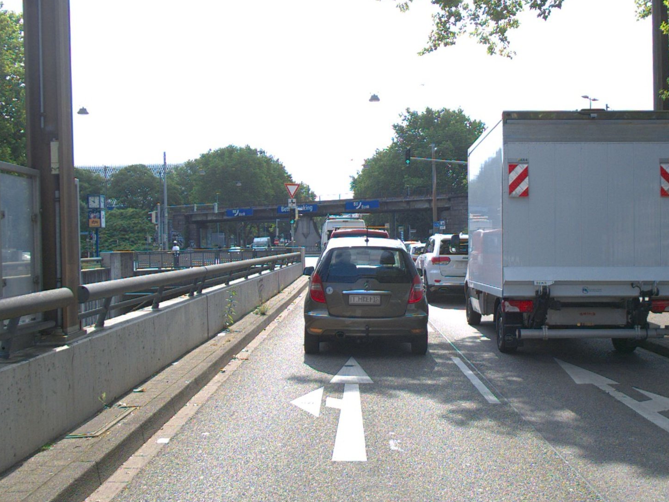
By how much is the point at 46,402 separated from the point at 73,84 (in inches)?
97.6

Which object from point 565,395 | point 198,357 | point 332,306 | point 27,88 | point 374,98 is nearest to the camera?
point 565,395

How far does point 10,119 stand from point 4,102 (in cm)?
968

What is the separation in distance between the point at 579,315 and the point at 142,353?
5.79m

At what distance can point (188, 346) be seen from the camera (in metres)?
9.66

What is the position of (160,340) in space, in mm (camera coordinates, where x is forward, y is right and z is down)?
(8196, -1876, 923)

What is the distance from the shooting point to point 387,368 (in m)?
9.18

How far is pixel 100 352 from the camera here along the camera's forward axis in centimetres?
632

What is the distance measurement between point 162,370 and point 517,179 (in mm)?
4933

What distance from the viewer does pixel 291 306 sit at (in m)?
18.0

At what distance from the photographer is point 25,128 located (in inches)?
1763

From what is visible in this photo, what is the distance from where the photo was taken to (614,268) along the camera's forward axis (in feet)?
31.3

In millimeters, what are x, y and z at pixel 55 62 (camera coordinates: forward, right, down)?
(6214, -2277, -1467)

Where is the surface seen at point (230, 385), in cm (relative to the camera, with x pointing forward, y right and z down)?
(809, -111, 137)

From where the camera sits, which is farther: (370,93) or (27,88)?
(27,88)

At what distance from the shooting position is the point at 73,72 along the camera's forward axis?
614 centimetres

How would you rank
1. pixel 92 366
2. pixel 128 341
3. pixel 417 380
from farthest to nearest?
pixel 417 380
pixel 128 341
pixel 92 366

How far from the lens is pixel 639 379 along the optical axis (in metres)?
8.48

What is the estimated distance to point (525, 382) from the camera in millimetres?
8279

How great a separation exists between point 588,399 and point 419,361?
2856 millimetres

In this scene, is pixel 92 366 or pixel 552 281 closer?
pixel 92 366

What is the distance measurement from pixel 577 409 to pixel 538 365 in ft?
8.51

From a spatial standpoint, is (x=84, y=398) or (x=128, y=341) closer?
(x=84, y=398)
